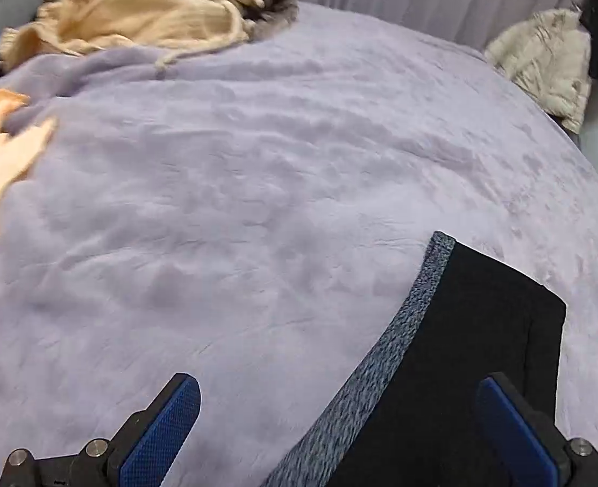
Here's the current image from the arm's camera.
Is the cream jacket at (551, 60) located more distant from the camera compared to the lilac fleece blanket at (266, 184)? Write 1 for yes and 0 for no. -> 1
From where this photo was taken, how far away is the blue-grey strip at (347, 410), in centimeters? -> 17.0 centimeters
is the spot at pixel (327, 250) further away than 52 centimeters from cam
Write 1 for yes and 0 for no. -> 0
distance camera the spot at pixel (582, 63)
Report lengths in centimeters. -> 92.5 centimeters
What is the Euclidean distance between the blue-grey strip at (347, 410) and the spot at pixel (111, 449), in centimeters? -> 13.9 centimeters
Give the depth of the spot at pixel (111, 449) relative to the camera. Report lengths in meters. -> 0.063 meters
